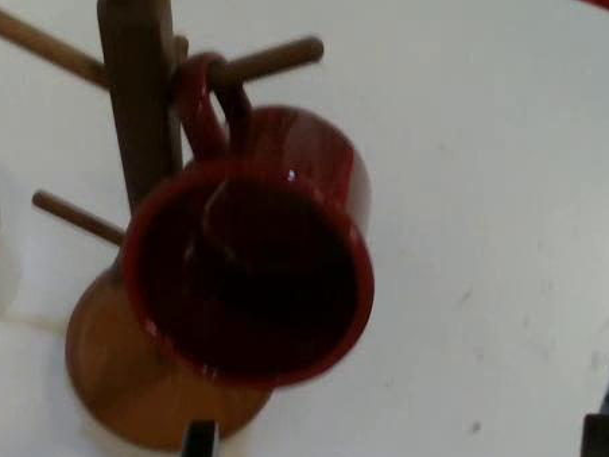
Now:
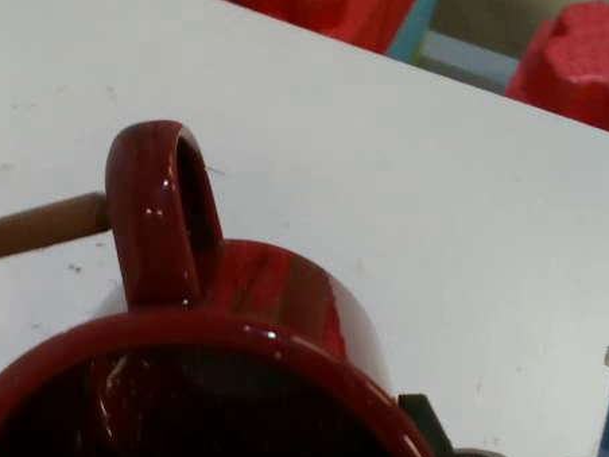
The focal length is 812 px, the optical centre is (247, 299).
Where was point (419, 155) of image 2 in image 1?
[495, 50]
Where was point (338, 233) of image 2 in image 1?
[423, 117]
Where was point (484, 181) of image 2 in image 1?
[552, 73]
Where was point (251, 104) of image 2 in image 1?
[347, 4]
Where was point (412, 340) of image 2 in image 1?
[484, 206]
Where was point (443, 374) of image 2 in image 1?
[509, 233]
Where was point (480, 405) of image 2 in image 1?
[539, 258]
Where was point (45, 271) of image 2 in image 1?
hidden
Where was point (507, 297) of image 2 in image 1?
[567, 171]
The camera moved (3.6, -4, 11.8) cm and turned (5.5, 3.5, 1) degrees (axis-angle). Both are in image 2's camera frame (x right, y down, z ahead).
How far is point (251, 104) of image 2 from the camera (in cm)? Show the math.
Same point in image 1: (347, 4)
Lens distortion: small
With the camera's turn undone = (347, 4) rotated by (-5.5, -3.5, -1) degrees = (290, 90)
Disparity in x = 290 - 251 = 39 px
Pixels from centre = 290 - 247 = 43 px
Depth = (focal length * move right - pixels from centre * move ahead) / disparity = (812 * 3.6 - 43 * 11.8) / 39 = (2923.2 - 507.4) / 39 = 2415.8 / 39 = 61.9 cm
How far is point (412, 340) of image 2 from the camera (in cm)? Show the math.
Same point in image 1: (484, 206)
Lens distortion: small
With the camera's turn undone = (484, 206) rotated by (-5.5, -3.5, -1) degrees = (429, 282)
Disparity in y = 282 - 340 = -58 px
Pixels from centre = 282 - 299 = -17 px
Depth = (focal length * move down - pixels from centre * move ahead) / disparity = (812 * (-4) - (-17) * 11.8) / (-58) = (-3248 - (-200.6)) / (-58) = -3047.4 / (-58) = 52.5 cm
